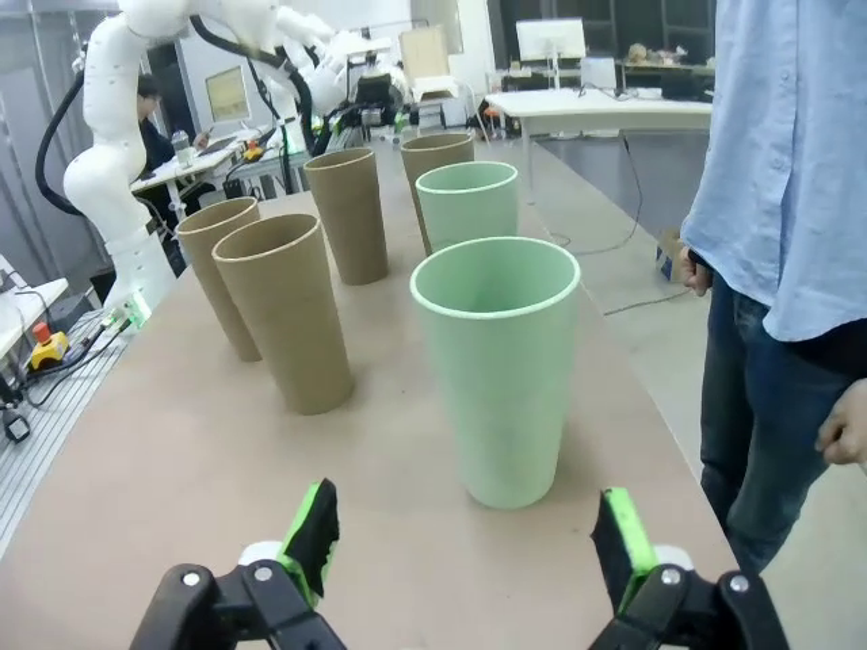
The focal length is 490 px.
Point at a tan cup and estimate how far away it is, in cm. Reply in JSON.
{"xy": [272, 263], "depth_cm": 32.5}
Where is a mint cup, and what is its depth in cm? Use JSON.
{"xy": [497, 298], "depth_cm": 29.4}
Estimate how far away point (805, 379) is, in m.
0.431
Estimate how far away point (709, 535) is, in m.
0.259
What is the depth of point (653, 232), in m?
2.669
